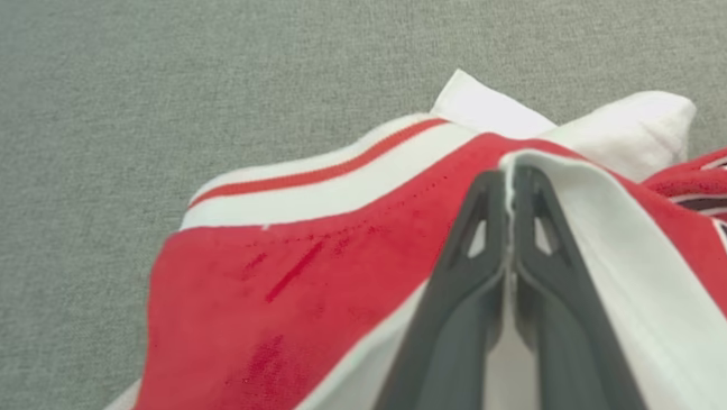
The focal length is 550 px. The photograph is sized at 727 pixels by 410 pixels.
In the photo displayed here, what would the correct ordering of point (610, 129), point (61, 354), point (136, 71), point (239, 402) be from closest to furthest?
point (239, 402)
point (610, 129)
point (61, 354)
point (136, 71)

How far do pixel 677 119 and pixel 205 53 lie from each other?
0.669ft

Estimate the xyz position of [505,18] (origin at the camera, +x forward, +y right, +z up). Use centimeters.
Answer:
(24.1, 6.4, 8.6)

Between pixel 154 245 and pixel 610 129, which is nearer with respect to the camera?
pixel 610 129

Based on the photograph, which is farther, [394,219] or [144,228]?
[144,228]

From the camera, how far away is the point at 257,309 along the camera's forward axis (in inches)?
5.10

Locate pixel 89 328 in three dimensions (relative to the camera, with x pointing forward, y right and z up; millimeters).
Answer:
(202, -86, -39)

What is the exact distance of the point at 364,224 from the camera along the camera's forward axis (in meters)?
0.136

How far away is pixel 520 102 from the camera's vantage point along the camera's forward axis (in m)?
0.212

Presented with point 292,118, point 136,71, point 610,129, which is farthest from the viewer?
point 136,71

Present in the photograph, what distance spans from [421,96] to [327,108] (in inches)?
1.52

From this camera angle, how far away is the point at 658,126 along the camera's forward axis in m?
0.161

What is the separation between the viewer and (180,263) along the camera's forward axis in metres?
0.137

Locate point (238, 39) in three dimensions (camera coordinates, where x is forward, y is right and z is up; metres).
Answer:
(0.266, -0.057, 0.077)

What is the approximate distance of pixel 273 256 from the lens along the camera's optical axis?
0.136m

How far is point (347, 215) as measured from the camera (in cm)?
13.9

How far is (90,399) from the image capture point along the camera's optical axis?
0.189 metres

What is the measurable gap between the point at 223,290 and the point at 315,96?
0.122 m

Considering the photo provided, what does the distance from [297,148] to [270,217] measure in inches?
3.27

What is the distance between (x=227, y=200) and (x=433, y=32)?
0.458 ft

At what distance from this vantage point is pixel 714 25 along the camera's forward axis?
0.215 meters

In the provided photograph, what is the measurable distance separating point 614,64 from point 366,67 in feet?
0.351

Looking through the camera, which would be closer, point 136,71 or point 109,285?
point 109,285
